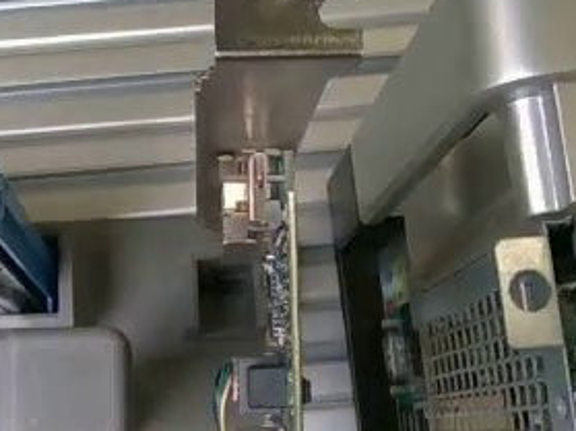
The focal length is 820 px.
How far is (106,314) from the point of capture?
0.319m

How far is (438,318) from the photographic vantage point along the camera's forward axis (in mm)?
261

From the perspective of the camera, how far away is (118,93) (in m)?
0.348

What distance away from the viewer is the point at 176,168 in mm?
342

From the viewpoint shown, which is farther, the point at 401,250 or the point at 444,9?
the point at 401,250

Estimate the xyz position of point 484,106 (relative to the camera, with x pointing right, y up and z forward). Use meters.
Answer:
(0.042, 0.023, 0.190)

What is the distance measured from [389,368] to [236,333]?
0.060 m

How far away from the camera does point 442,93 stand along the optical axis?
0.205 metres

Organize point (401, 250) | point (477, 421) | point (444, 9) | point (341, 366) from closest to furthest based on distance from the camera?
point (444, 9) < point (477, 421) < point (401, 250) < point (341, 366)

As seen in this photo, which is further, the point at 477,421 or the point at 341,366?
the point at 341,366

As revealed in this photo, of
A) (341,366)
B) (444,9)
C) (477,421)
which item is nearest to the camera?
(444,9)

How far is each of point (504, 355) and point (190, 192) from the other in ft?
0.540

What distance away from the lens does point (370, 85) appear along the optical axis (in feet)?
1.187

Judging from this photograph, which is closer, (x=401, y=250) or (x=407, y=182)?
(x=407, y=182)

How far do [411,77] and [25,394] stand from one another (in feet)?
0.429

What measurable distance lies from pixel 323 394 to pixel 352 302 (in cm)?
3.9

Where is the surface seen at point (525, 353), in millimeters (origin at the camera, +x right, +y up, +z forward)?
(57, -34, 200)

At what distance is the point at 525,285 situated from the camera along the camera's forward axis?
183 millimetres

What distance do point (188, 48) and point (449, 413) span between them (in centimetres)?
19.1

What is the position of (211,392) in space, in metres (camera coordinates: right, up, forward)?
(-0.030, -0.070, 0.315)

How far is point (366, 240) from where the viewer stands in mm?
312

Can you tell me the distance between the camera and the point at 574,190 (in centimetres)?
17.9

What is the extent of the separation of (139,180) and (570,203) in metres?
0.200
